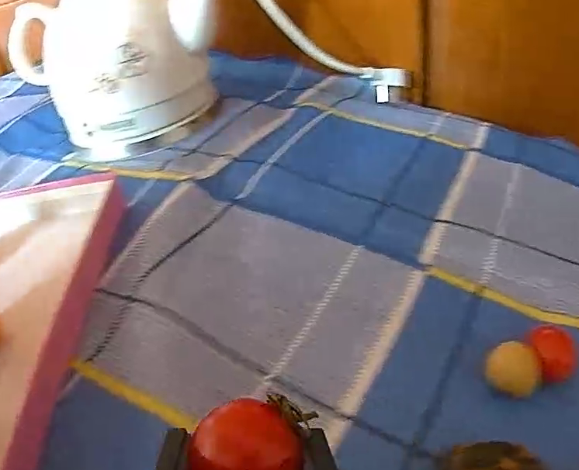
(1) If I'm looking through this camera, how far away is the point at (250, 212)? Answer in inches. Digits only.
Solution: 12.5
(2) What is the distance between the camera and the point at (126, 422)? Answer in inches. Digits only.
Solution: 8.0
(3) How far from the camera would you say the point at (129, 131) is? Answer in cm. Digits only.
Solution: 39.3
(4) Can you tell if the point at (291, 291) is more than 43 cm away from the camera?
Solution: no
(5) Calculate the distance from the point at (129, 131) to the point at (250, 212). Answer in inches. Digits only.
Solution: 6.1
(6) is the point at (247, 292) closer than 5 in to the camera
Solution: no
